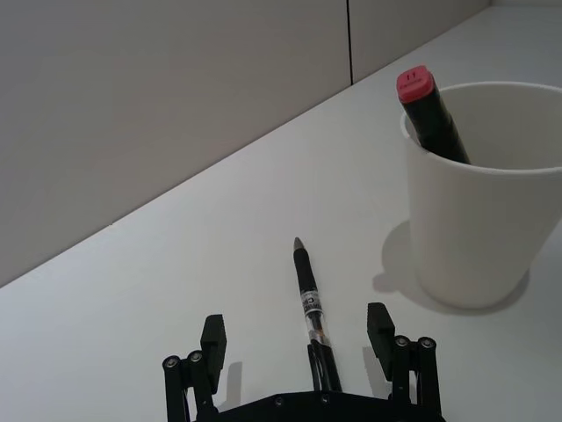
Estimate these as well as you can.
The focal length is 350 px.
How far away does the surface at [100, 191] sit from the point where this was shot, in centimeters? Depth: 33.5 cm.
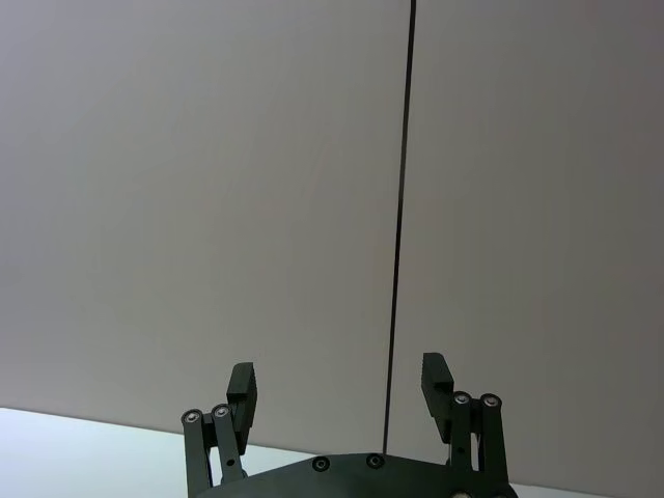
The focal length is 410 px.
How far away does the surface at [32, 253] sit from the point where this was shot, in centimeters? Depth: 47.3 cm.
